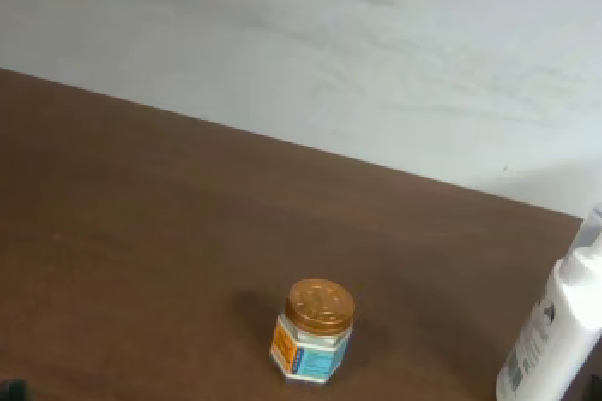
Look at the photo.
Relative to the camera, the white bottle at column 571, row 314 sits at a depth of 290 millimeters.
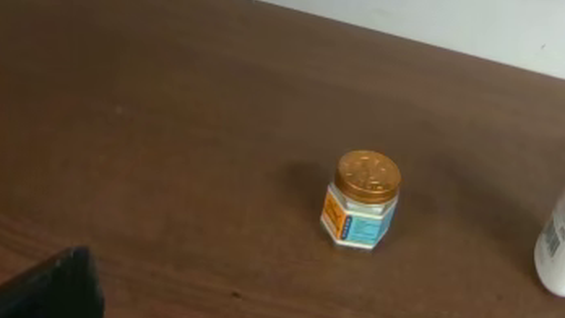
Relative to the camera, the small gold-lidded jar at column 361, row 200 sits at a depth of 302 millimeters.
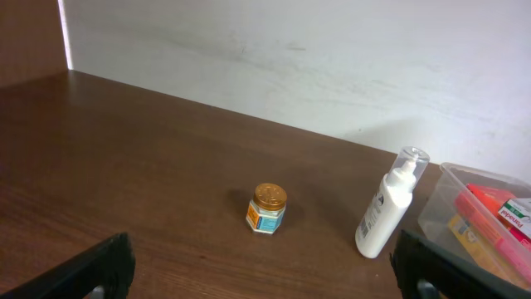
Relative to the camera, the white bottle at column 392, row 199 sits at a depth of 290 millimeters.
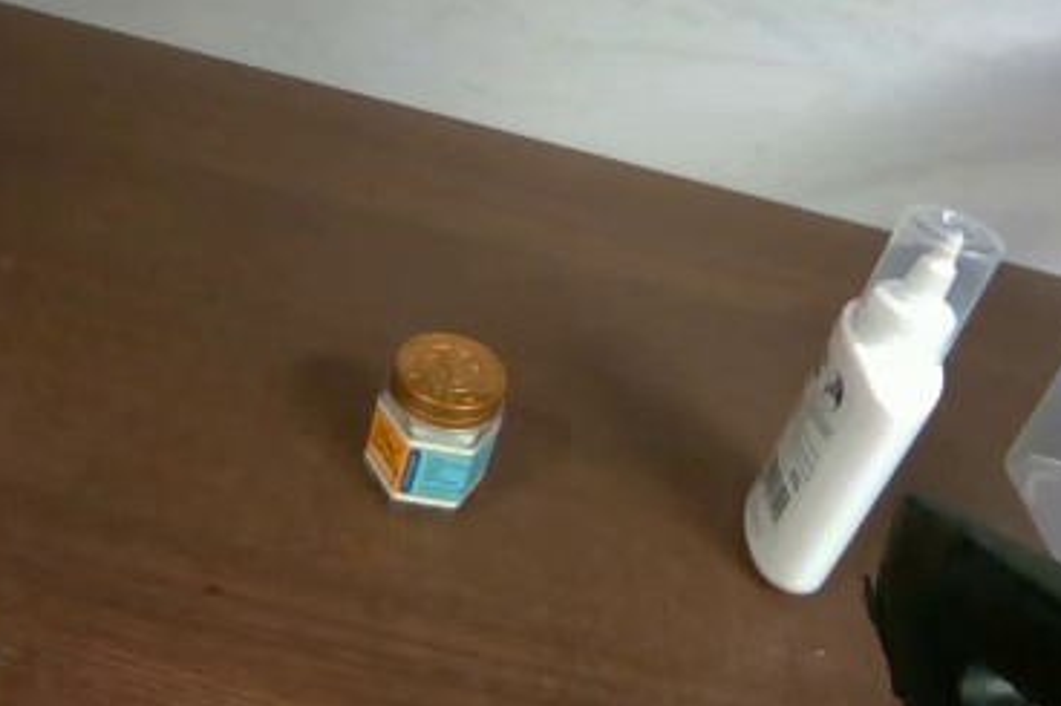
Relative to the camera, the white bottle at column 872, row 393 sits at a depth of 281 millimeters.
